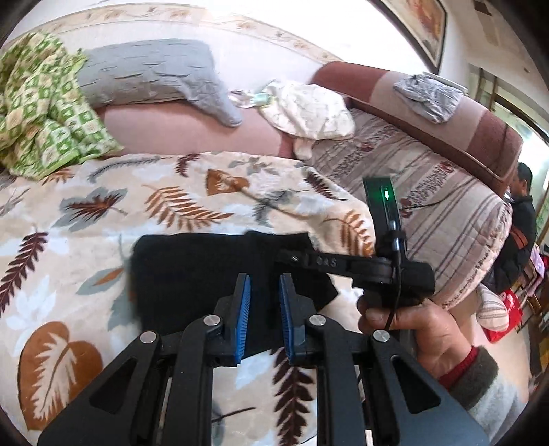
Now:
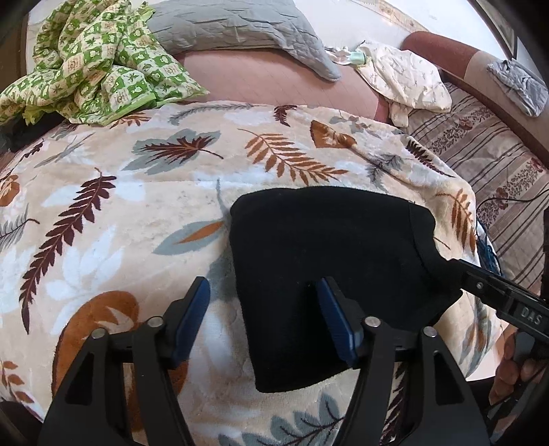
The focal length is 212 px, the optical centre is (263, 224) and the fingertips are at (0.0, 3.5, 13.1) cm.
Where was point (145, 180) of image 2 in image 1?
[68, 237]
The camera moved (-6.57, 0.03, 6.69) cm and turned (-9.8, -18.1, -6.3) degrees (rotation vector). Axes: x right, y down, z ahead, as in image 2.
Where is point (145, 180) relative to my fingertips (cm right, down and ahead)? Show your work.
In image 1: (68, 237)
Lens distortion: too large to triangulate
Depth by eye ≈ 23.2 cm
Right of the camera ≈ -14.7 cm
Down from the camera ≈ -5.5 cm
Offset = (right, down, depth) - fingertips = (-14.7, -5.5, 23.2) - (0.0, 3.5, 13.1) = (-14.7, -9.0, 10.1) cm
Between the fingers? no
